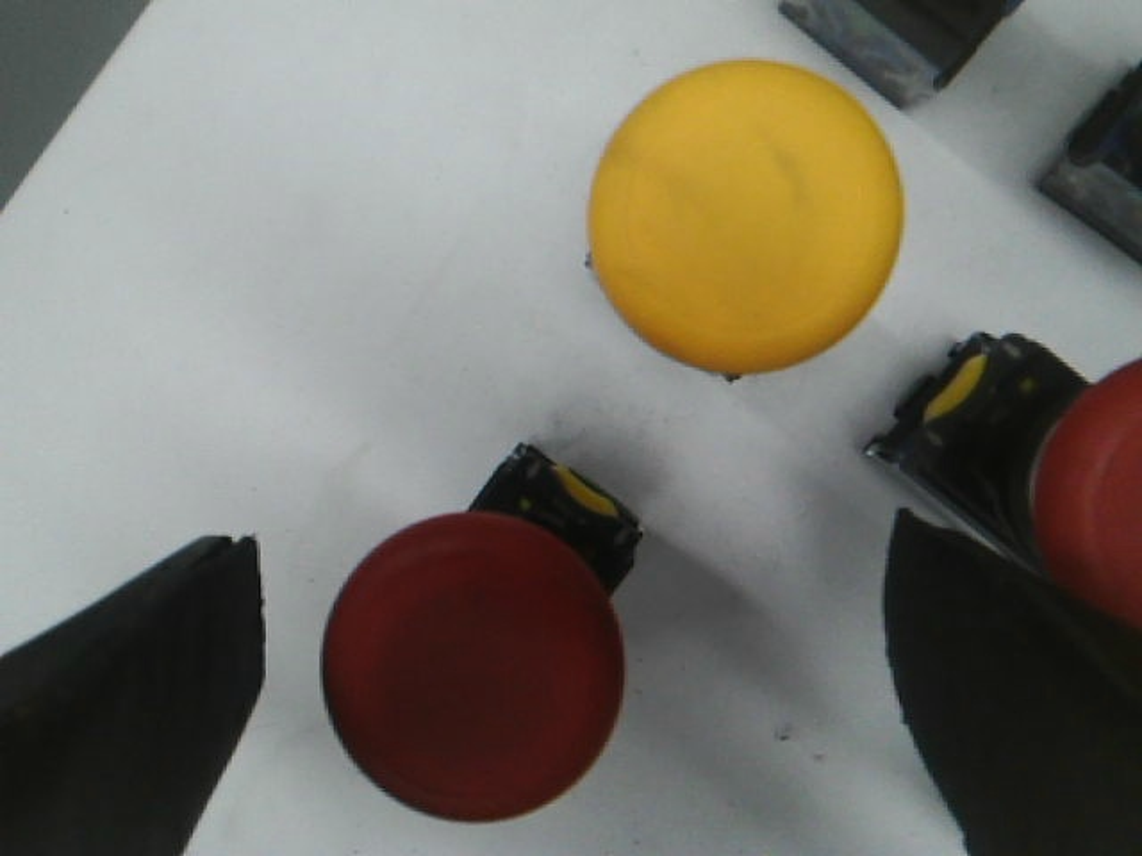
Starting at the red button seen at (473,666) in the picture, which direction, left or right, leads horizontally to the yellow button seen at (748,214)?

Right

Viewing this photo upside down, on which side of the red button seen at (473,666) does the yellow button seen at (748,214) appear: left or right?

Left

